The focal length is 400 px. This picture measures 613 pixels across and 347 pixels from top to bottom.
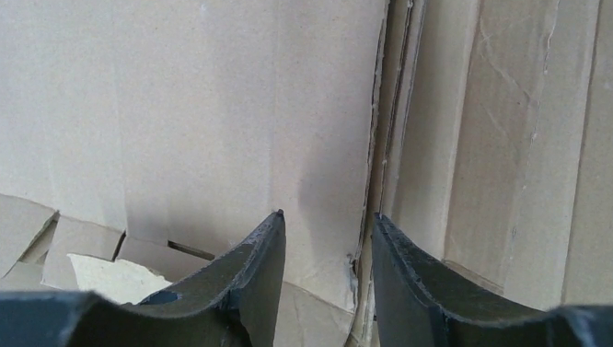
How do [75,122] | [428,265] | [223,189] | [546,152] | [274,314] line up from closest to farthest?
[428,265], [274,314], [546,152], [223,189], [75,122]

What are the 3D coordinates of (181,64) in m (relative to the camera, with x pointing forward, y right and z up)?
(0.176, -0.054, 0.047)

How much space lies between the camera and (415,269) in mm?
90

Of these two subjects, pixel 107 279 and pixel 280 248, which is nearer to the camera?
pixel 280 248

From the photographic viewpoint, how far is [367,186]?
0.513 ft

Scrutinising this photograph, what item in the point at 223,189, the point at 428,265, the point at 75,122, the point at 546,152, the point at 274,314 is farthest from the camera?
the point at 75,122

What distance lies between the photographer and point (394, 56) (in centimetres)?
13.8

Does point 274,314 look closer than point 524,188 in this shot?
Yes

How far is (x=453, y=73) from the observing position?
0.140 metres

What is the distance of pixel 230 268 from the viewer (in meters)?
0.092

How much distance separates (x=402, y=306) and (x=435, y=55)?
0.093m

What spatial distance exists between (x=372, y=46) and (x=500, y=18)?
4.5 cm

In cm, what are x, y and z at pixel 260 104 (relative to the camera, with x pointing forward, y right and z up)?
(15.7, -1.8, 2.7)

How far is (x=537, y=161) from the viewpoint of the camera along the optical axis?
0.456ft

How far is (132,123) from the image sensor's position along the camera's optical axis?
0.196 m

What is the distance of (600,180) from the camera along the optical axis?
130mm

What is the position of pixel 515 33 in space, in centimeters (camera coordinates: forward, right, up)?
(13.2, 7.2, 4.8)

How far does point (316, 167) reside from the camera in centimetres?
15.4

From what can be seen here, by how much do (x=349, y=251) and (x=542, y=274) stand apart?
76 millimetres

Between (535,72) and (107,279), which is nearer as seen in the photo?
(535,72)

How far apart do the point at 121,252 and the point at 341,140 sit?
129mm
